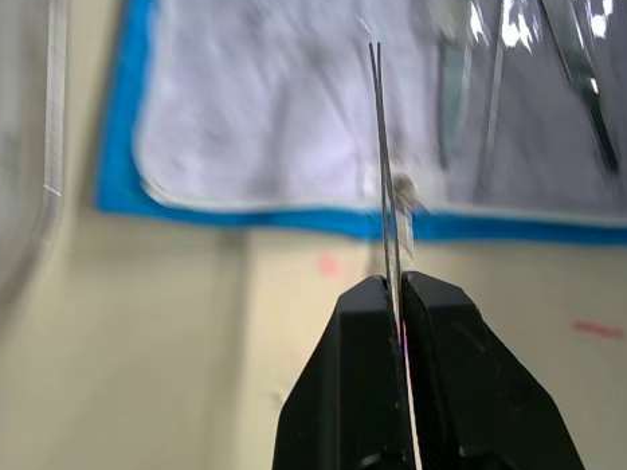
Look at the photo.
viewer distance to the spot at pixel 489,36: 18.2 centimeters
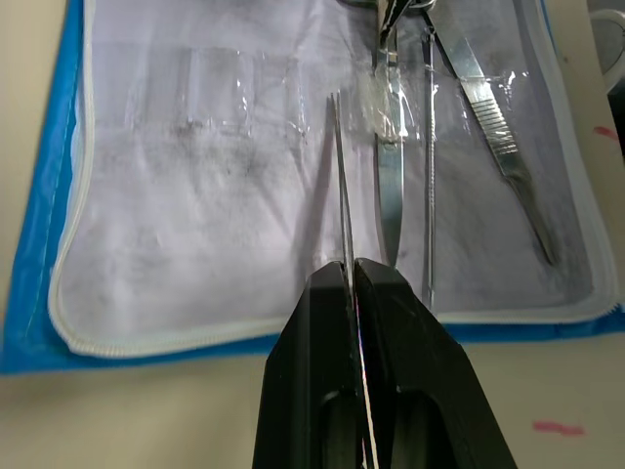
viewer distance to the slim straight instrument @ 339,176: 13.1 centimeters
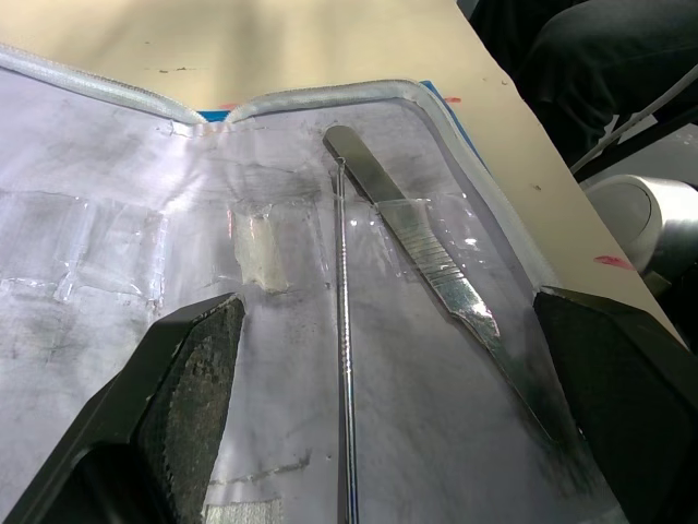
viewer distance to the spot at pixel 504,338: 9.8 centimeters
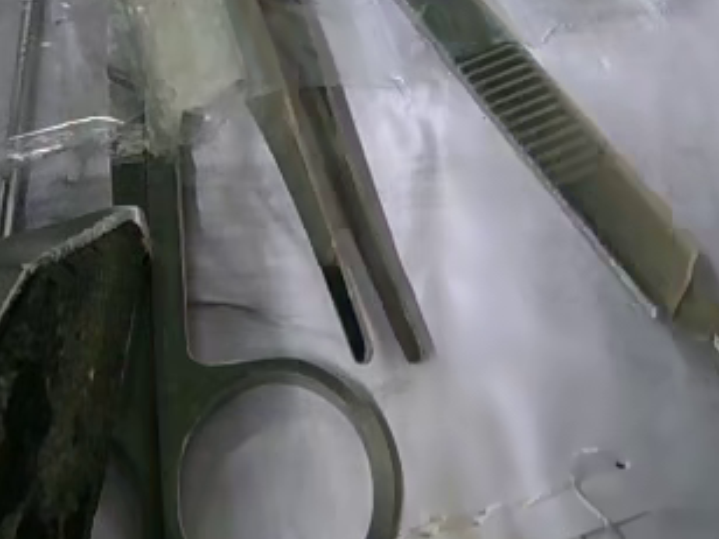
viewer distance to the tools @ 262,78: 11.3 centimeters
